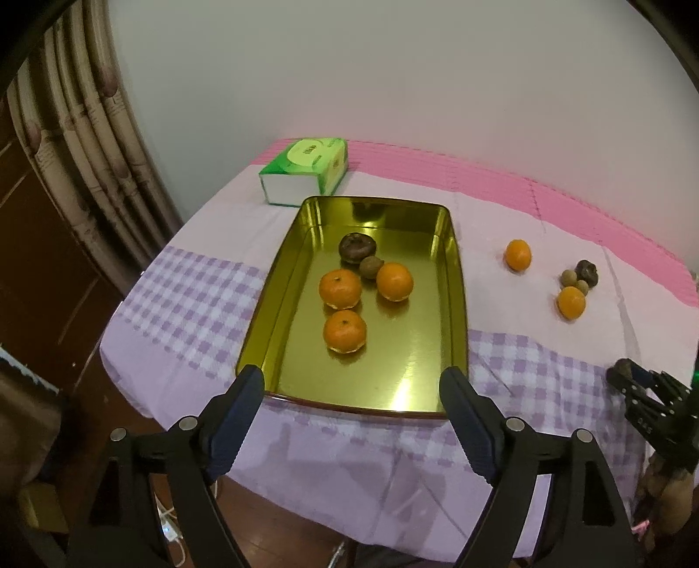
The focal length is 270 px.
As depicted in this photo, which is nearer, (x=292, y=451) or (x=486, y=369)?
(x=292, y=451)

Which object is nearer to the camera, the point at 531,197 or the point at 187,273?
the point at 187,273

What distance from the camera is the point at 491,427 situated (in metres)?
0.067

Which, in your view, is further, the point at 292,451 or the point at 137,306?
the point at 137,306

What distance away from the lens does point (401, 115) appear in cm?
44.2

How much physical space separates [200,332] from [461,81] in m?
0.571

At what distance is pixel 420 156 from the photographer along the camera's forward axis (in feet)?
1.545

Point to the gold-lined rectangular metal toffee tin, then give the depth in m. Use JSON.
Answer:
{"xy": [455, 280], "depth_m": 0.255}

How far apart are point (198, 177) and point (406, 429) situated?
3.162ft

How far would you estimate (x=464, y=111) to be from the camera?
38.8cm

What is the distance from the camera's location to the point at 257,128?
56.2 centimetres

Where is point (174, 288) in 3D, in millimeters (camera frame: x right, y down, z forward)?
(-236, -12, 307)

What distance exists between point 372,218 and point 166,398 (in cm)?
32.4

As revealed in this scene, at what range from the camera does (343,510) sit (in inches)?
6.51

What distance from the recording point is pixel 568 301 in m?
0.238

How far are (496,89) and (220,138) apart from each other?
703 mm

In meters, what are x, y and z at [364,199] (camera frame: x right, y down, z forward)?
(0.016, -0.118, 0.310)

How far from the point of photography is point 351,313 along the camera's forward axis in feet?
0.788
